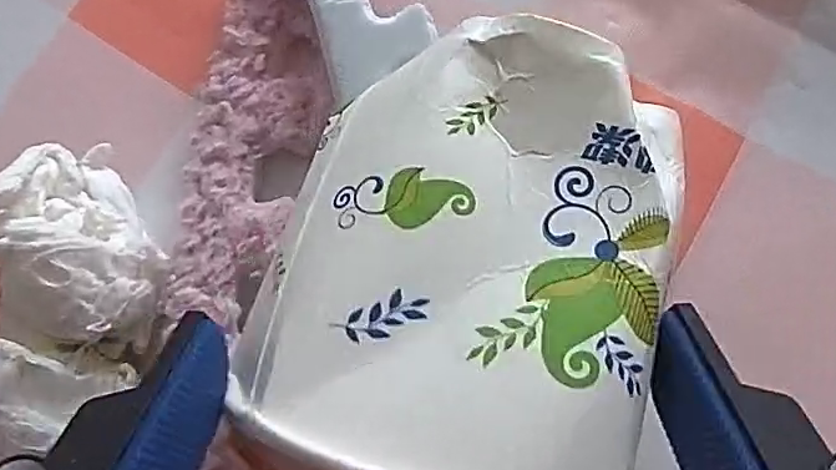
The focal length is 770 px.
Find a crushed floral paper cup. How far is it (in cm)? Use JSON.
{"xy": [451, 328], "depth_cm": 11.1}
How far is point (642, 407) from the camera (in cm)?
10.7
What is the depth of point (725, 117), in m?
0.160
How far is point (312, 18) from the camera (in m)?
0.164
